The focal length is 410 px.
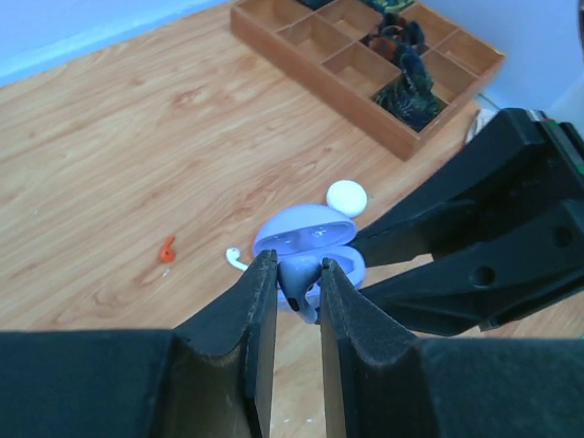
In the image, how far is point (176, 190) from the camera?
0.493 meters

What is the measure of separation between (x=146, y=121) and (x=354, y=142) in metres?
0.278

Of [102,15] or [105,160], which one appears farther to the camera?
[102,15]

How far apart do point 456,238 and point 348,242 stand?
0.060m

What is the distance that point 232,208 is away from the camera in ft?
1.606

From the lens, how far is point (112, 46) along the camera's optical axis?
60.7cm

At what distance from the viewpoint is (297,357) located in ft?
1.352

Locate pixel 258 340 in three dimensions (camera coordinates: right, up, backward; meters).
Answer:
(-0.006, -0.023, -0.078)

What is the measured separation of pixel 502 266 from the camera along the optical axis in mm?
160

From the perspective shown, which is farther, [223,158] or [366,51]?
[366,51]

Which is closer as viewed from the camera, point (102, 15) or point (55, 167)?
point (55, 167)

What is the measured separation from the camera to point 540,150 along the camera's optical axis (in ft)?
0.532

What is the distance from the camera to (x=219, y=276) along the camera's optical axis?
1.462 ft

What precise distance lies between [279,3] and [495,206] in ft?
1.918

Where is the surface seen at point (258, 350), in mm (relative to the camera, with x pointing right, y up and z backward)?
(-6, -24, -75)

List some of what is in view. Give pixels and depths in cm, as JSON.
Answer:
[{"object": "case", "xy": [308, 234], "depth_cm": 18.2}, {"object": "orange-red earbud", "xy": [167, 250], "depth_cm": 44.4}, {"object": "white earbud", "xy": [234, 258], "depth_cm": 45.0}]

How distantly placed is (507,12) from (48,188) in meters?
0.691

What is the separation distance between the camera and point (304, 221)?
0.181 meters
